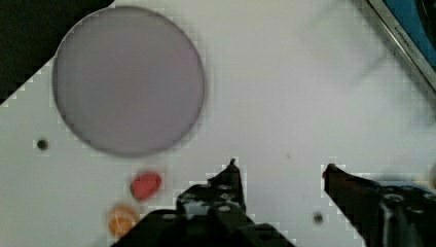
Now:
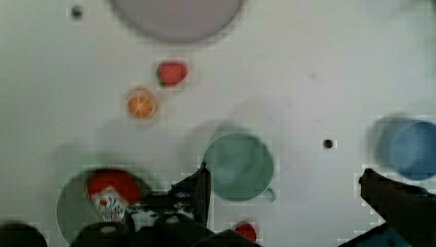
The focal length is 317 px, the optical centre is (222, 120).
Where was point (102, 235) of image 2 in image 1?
on the gripper
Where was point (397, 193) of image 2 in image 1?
on the gripper
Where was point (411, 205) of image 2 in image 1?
on the gripper
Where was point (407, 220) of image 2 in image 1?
on the gripper
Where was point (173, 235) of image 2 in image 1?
on the gripper
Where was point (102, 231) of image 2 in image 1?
on the gripper
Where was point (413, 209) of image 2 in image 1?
on the gripper
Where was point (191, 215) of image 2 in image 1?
on the gripper
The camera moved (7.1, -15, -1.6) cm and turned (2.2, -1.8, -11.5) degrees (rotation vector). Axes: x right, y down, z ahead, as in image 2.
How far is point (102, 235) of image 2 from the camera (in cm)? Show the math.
Same point in image 1: it moves with the camera, so can't triangulate
Depth ≈ 9.3 cm
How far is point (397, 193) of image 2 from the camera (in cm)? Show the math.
Same point in image 1: it moves with the camera, so can't triangulate
Depth ≈ 13.8 cm
